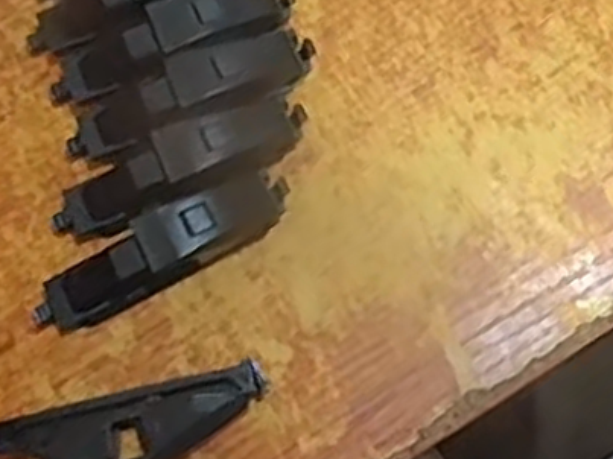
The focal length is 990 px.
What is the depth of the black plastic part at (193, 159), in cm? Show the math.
Endpoints: (53, 221), (304, 114)
Real size ≈ 8.5 cm
Apparent size = √((304 - 53)² + (221 - 114)²) = 273 px
Depth = focal length · real size / apparent size = 990 · 8.5 / 273 = 30.8 cm
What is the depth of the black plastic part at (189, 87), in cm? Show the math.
Endpoints: (68, 145), (312, 49)
Real size ≈ 8.4 cm
Apparent size = √((312 - 68)² + (145 - 49)²) = 262 px
Depth = focal length · real size / apparent size = 990 · 8.4 / 262 = 31.7 cm
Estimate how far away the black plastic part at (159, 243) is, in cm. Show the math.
Endpoints: (35, 317), (282, 184)
Real size ≈ 8.5 cm
Apparent size = √((282 - 35)² + (317 - 184)²) = 281 px
Depth = focal length · real size / apparent size = 990 · 8.5 / 281 = 29.9 cm
